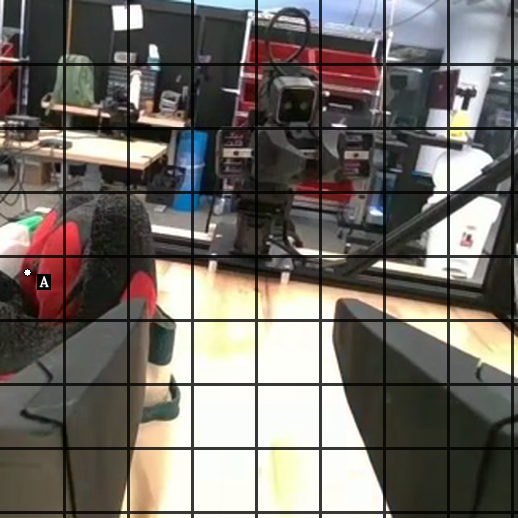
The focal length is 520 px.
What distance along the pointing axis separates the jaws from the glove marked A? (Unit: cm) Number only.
15.5
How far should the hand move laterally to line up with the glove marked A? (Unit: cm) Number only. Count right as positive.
-10.2
